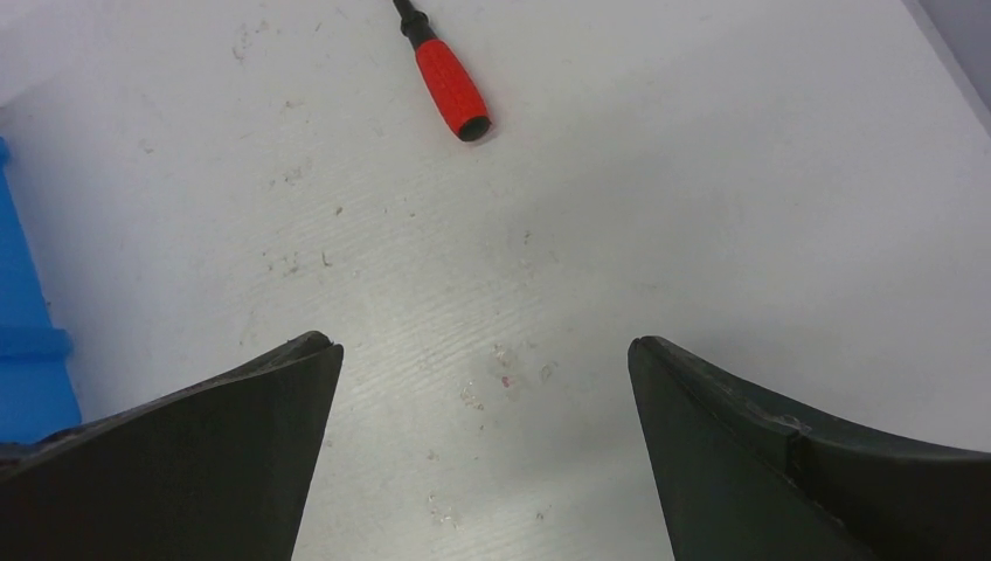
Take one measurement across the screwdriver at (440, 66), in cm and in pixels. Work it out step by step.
Actual size ≈ 2.0 cm
Endpoints: (423, 76), (457, 58)
Size in the image = √((457 − 423)² + (76 − 58)²) = 38 px
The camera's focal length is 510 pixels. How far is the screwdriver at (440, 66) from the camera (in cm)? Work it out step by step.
Depth = focal length × actual size / size in the image = 510 × 2.0 / 38 = 26.8 cm
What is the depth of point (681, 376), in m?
0.111
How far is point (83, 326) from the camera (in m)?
0.295
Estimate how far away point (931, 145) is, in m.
0.240
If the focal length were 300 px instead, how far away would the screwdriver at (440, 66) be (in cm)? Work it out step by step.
Depth = focal length × actual size / size in the image = 300 × 2.0 / 38 = 15.8 cm
